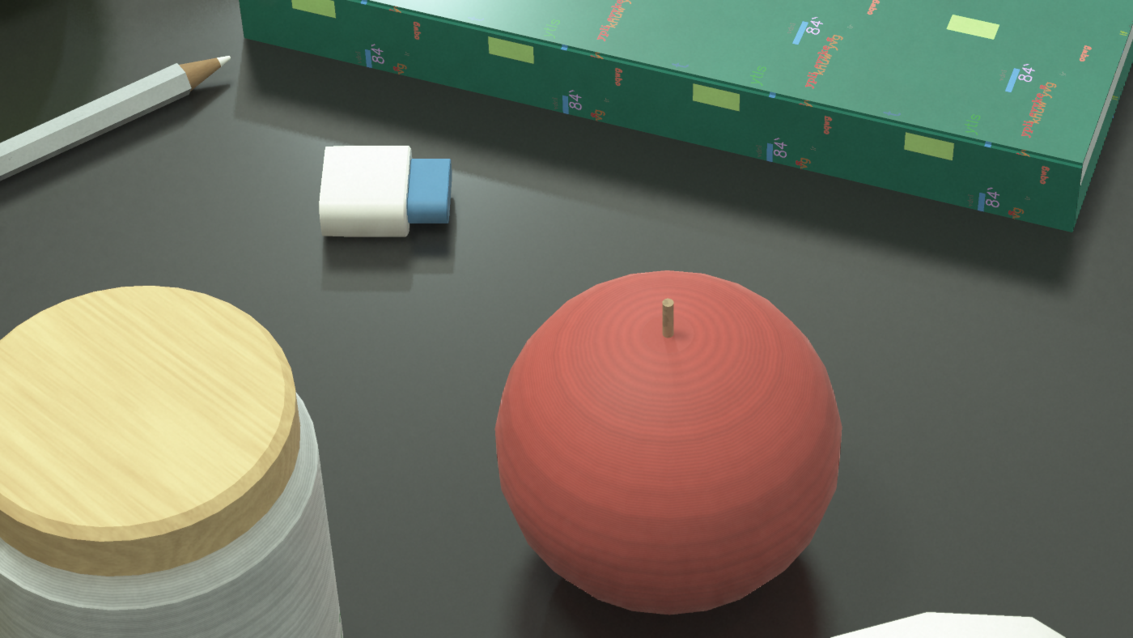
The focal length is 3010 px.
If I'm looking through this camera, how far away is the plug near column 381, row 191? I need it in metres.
0.790 m.
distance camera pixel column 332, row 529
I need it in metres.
0.730 m.
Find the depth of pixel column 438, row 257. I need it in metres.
0.791 m.
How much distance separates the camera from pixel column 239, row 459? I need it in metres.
0.595 m.
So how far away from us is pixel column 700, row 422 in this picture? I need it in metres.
0.660 m.
